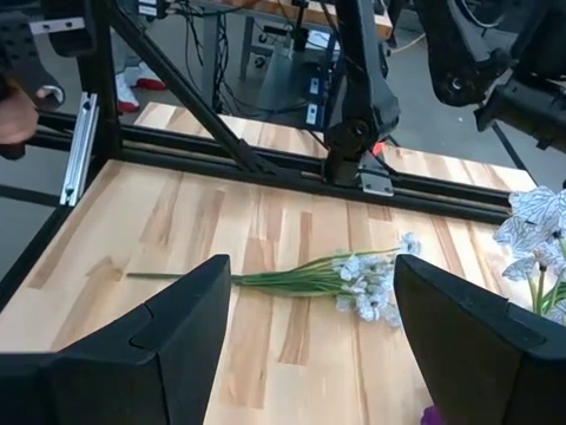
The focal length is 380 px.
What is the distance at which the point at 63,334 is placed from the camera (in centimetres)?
38.0

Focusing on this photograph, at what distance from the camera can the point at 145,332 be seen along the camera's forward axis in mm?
62

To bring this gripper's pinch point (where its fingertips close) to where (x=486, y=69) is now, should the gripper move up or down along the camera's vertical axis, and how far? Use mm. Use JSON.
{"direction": "up", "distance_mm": 172}

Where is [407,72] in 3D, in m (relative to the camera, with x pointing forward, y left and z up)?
(3.379, -1.110, 1.247)

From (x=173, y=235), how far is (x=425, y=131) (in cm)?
244.7

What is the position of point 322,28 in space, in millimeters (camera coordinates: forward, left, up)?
(1424, -149, 690)

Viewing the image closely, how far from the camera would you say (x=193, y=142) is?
622 millimetres

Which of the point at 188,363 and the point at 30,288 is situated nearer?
the point at 188,363

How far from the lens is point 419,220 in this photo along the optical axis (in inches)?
23.92

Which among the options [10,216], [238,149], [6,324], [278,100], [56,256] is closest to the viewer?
[6,324]

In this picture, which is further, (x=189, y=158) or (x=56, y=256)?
(x=189, y=158)

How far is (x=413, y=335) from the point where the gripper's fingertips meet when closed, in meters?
0.029

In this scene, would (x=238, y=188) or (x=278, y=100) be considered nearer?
(x=238, y=188)

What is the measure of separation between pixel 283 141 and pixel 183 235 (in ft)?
0.950

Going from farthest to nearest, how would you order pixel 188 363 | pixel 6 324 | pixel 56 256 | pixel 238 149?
pixel 238 149
pixel 56 256
pixel 6 324
pixel 188 363

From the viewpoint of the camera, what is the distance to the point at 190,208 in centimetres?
54.0

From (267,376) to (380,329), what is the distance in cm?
14.6

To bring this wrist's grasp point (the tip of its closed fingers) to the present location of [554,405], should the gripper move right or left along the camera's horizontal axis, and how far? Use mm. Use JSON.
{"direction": "right", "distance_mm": 28}

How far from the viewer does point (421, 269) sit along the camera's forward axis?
0.093 meters

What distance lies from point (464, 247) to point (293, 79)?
1957 millimetres

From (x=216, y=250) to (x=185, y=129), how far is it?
0.281 m

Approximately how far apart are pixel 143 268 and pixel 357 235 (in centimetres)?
29.5

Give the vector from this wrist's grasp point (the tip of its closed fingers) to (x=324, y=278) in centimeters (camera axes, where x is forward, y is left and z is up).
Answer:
(34.2, -3.8, -5.9)

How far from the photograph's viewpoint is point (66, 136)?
0.584 metres

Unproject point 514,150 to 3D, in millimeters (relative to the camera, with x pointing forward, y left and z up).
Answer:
(2625, -1610, 431)

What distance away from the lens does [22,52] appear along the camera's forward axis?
0.260m

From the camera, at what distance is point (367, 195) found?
606mm
